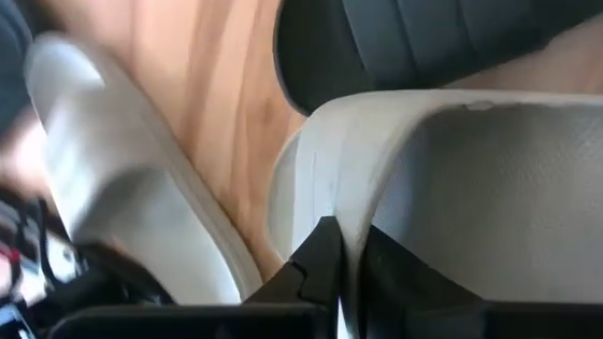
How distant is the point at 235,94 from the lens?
247 mm

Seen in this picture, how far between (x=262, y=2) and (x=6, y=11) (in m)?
0.214

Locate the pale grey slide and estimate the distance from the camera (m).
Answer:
(481,180), 0.144 m

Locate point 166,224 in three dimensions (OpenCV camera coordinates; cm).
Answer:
(-10.4, 4.2, 27.1)

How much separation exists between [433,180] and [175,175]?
183mm

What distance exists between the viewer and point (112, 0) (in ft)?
0.868

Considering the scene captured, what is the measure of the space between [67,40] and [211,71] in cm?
11.5

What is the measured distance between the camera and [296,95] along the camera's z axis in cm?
20.3

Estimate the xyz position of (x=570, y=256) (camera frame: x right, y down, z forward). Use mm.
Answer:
(117, 38, 146)

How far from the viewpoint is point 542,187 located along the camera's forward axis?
146 millimetres

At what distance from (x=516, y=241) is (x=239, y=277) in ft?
0.588

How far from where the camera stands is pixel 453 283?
2.52 inches

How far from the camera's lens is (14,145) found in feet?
1.178

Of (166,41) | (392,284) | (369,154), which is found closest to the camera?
(392,284)

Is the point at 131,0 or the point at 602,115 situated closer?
the point at 602,115

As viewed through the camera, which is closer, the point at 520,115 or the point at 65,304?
the point at 520,115

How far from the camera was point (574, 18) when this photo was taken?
0.143 m

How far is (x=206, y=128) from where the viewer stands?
264mm
